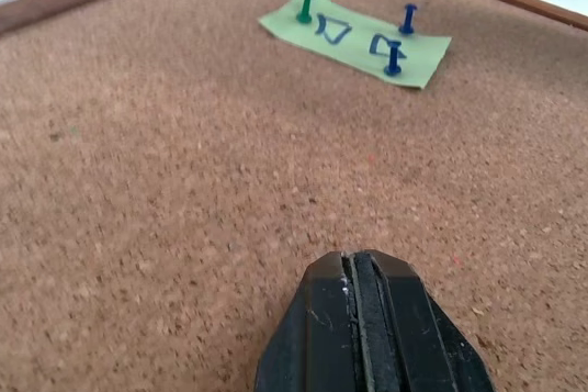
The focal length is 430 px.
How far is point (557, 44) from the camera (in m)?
0.238
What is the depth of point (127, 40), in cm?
16.7
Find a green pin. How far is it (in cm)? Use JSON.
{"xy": [305, 17], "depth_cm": 20.0}
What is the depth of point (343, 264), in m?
0.092
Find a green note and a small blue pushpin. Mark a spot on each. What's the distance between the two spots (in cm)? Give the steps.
Green note: pixel (351, 37), depth ≈ 19.8 cm
Small blue pushpin: pixel (405, 28), depth ≈ 20.7 cm
Difference in the image plane ≈ 2.9 cm
Depth difference = 20.7 − 19.8 = 0.9 cm
Distance = √(difference in the image plane² + depth difference²) = √(2.9² + 0.9²) = 3.0 cm
